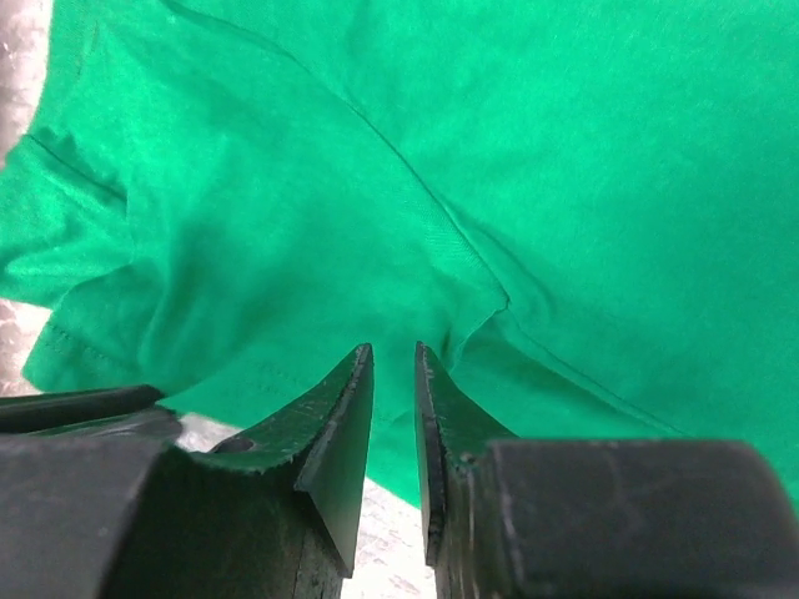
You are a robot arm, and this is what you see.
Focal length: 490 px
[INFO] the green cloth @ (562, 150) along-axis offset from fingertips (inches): 2.1
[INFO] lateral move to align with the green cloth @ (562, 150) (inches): 2.1 right
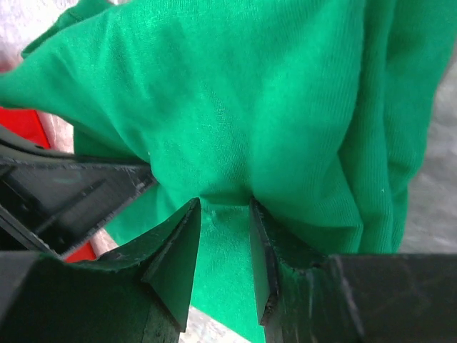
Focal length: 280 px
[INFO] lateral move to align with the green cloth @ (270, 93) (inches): 0.7 right
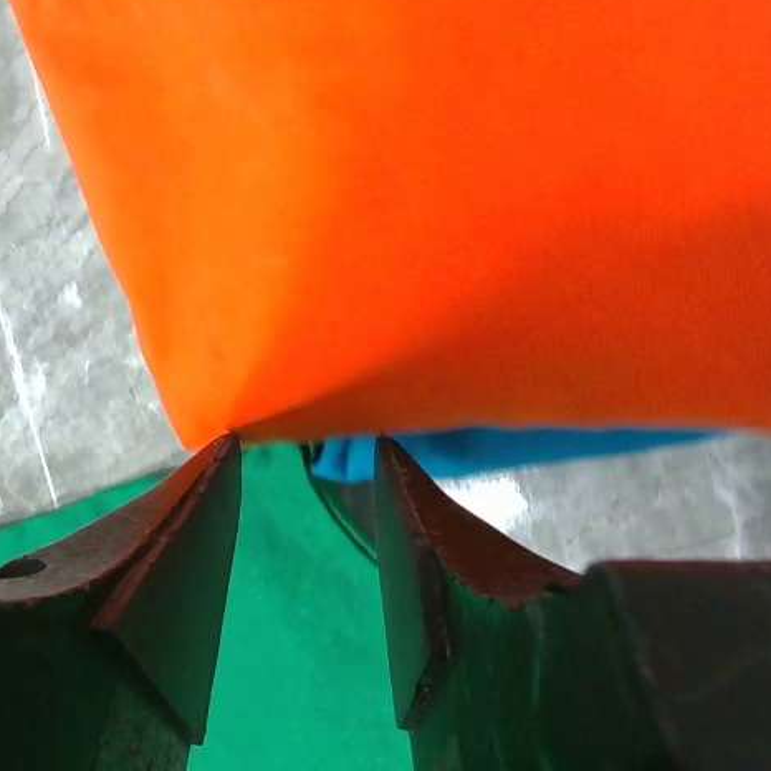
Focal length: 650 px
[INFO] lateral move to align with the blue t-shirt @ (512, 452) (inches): 1.9 right
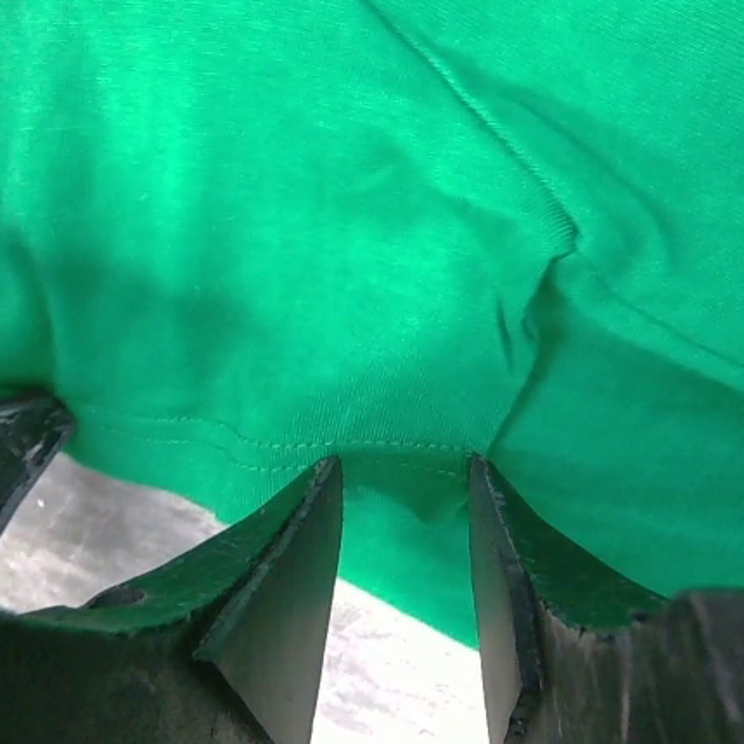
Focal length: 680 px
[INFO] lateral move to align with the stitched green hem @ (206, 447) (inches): 2.1 left
